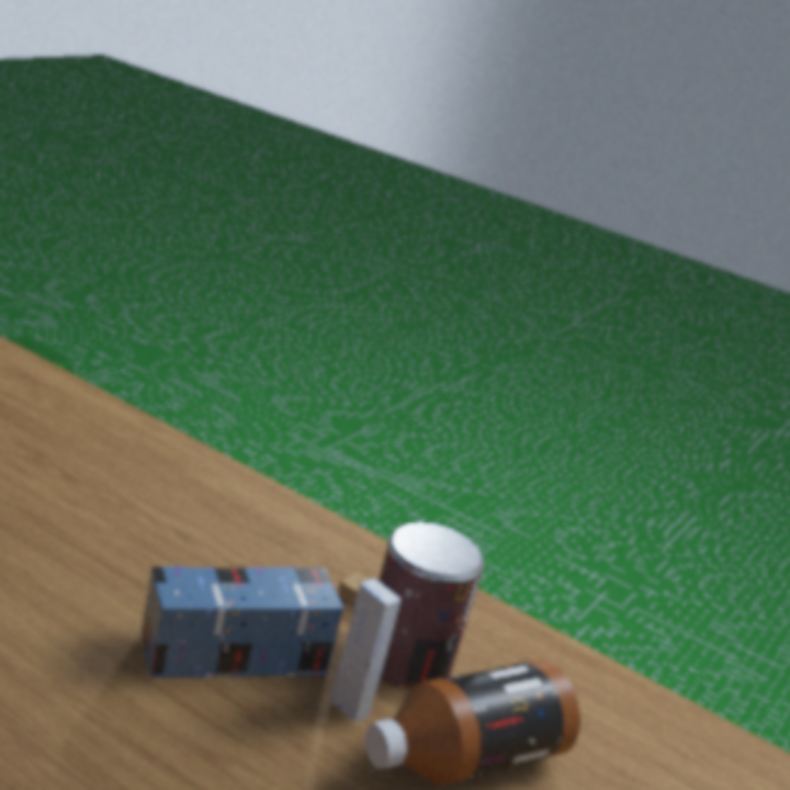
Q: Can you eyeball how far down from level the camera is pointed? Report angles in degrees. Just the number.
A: 24
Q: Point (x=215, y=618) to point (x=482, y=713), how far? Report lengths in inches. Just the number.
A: 8
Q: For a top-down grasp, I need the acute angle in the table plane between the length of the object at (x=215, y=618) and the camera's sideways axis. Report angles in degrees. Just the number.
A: 19
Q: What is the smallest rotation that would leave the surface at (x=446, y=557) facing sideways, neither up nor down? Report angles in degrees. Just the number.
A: 90
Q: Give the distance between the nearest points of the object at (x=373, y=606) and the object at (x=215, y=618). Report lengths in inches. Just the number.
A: 1
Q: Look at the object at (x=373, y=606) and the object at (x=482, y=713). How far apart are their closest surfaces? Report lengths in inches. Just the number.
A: 1
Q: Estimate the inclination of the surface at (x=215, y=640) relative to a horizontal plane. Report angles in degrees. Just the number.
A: 90
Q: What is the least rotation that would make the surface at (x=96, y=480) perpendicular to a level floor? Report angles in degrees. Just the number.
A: 90
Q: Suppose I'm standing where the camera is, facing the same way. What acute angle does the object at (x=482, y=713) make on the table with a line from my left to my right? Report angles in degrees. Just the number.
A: 32
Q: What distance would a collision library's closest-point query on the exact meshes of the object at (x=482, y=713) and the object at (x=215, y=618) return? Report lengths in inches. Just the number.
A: 3
